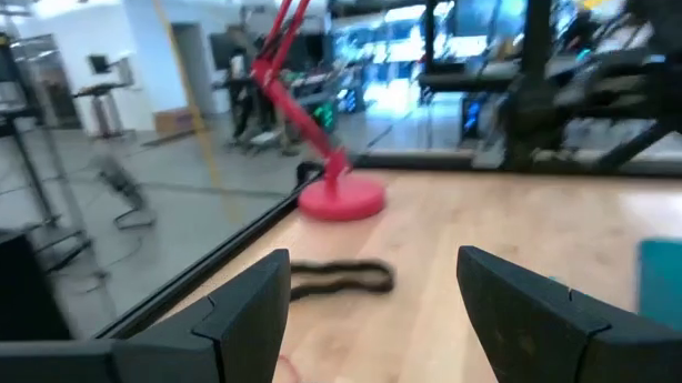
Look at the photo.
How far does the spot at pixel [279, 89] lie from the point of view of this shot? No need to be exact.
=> About 61 cm
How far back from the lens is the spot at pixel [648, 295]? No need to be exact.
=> About 29 cm
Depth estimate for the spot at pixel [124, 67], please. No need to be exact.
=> About 493 cm
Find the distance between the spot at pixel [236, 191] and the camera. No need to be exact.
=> About 317 cm
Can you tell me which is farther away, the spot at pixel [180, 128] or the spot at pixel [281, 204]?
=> The spot at pixel [180, 128]
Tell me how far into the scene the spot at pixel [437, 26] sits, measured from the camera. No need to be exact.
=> About 126 cm
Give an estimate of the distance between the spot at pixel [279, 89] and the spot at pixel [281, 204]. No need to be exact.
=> About 20 cm
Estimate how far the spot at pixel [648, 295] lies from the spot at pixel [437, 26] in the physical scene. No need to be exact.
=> About 117 cm
